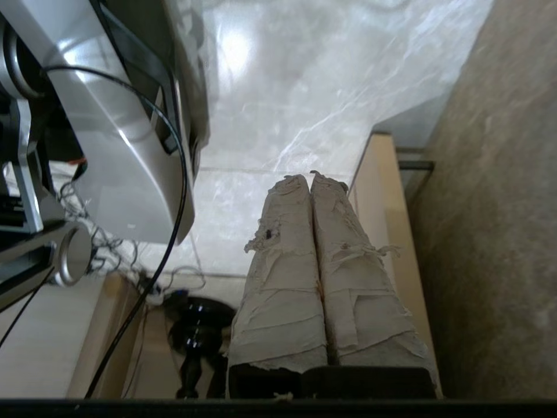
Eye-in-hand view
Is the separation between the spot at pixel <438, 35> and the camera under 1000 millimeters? yes
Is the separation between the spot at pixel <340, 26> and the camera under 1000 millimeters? yes
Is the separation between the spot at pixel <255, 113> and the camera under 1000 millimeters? yes
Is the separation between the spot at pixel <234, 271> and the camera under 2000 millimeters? yes
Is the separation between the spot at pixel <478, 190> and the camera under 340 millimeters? no
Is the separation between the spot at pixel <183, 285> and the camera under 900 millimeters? no
